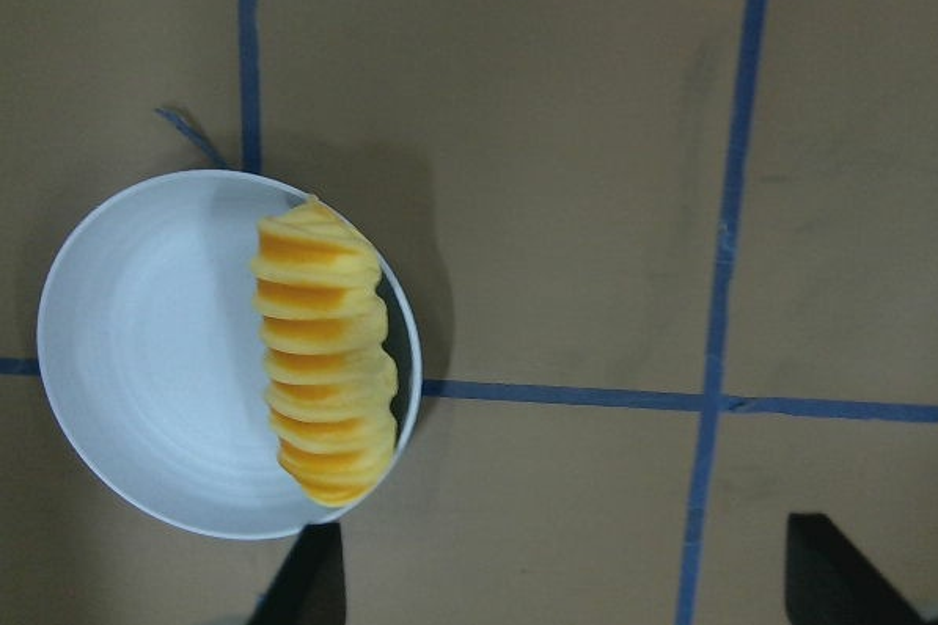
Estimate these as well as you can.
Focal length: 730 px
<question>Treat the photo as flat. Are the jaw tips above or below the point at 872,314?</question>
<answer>In the photo, the jaw tips are below the point at 872,314.</answer>
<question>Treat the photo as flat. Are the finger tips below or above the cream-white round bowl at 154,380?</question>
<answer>The finger tips appear below the cream-white round bowl at 154,380 in the photo.</answer>
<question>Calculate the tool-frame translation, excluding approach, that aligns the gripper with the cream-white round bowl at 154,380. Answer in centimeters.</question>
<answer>It's 21.1 cm to the left and 3.2 cm down in the gripper's frame.</answer>
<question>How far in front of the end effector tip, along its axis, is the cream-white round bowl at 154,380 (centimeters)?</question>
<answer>25.0 cm.</answer>
